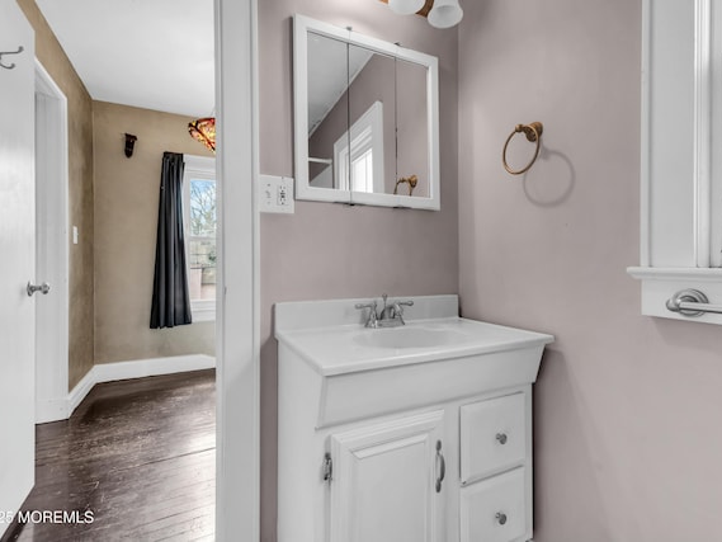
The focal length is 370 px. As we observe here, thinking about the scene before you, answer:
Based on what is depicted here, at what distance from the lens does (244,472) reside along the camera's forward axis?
124 cm

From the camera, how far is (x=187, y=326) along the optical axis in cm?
360

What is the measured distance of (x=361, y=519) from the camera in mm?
940

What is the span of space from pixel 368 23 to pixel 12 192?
1.49 m

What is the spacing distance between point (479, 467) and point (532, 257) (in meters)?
0.71

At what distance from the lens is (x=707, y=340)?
2.80 ft

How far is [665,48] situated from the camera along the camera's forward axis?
0.90 metres

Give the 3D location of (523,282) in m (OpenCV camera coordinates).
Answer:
(0.59, 0.04, 1.32)

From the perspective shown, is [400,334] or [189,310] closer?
[400,334]

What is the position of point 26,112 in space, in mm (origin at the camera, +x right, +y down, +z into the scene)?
(-1365, -648, 1573)

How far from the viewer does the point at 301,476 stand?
1.04 m

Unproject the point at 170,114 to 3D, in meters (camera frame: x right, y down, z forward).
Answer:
(-1.73, -1.42, 3.47)

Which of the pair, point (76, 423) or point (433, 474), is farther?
point (76, 423)

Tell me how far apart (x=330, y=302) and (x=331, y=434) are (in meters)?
0.51

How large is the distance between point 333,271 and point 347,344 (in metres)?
0.35

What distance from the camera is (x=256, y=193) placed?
125 cm

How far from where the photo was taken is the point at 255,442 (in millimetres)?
1252

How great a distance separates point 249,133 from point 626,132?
113cm

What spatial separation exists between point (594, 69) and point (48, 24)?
2922mm

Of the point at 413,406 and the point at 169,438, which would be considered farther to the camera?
the point at 169,438

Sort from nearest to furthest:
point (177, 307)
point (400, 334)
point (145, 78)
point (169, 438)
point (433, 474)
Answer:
1. point (433, 474)
2. point (400, 334)
3. point (169, 438)
4. point (145, 78)
5. point (177, 307)

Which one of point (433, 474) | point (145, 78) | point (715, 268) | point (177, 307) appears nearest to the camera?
point (715, 268)

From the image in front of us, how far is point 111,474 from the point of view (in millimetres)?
1828
